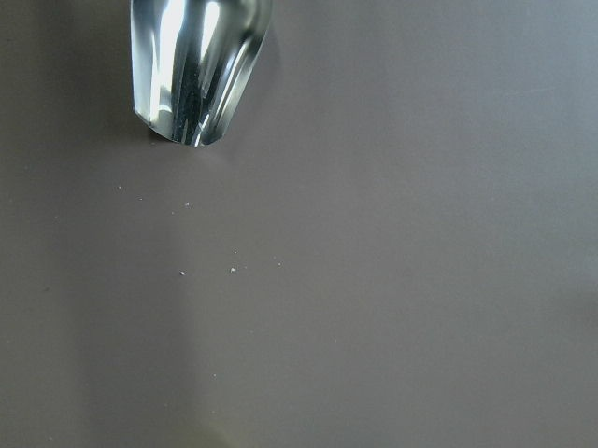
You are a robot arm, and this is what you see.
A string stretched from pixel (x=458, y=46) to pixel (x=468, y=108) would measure 5 centimeters.
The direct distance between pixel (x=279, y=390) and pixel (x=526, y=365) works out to 21 centimeters.
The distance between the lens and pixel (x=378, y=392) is 36 centimeters.
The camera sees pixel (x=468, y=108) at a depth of 34 centimeters.
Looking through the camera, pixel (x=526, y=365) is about 36 centimeters away.
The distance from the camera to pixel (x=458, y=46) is 34 centimeters.
